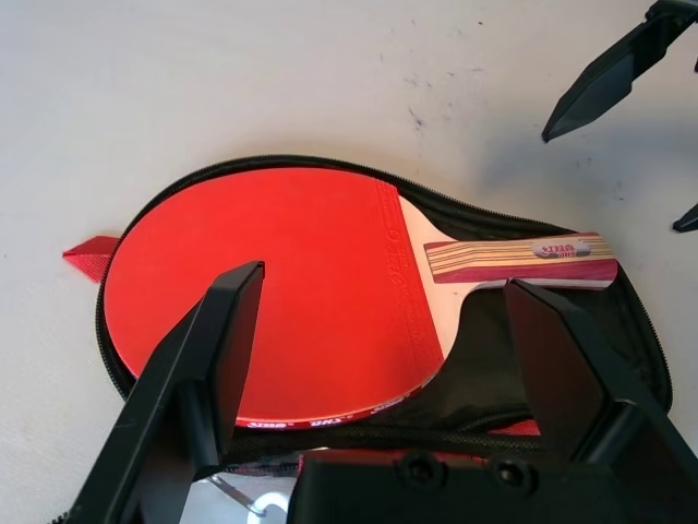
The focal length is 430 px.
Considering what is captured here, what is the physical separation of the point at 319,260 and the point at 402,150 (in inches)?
4.76

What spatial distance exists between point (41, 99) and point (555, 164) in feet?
1.158

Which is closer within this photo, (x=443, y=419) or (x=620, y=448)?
(x=620, y=448)

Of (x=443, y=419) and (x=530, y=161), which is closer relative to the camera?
(x=443, y=419)

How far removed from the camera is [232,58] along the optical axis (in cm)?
33.2

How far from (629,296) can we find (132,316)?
0.246 m

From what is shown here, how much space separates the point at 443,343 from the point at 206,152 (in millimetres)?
187

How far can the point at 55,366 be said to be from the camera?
0.192m

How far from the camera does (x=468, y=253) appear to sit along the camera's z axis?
22.2 cm

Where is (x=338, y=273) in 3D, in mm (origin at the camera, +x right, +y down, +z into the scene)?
(-6, 4, 215)

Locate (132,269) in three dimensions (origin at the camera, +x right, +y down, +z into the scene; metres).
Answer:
(-0.103, 0.002, 0.203)

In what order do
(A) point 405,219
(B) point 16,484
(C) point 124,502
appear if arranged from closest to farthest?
(C) point 124,502
(B) point 16,484
(A) point 405,219

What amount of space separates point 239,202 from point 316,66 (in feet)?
0.537

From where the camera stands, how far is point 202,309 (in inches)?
3.73

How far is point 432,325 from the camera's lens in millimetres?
203

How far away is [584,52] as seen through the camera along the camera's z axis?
37.3 cm

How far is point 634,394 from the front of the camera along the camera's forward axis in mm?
78

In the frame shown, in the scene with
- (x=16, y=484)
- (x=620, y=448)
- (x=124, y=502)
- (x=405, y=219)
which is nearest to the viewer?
(x=124, y=502)

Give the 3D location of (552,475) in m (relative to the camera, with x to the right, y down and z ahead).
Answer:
(0.029, 0.030, 0.060)

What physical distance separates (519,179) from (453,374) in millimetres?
157

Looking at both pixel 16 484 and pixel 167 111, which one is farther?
pixel 167 111

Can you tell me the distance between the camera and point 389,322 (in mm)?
203

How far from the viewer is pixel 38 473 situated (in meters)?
0.170
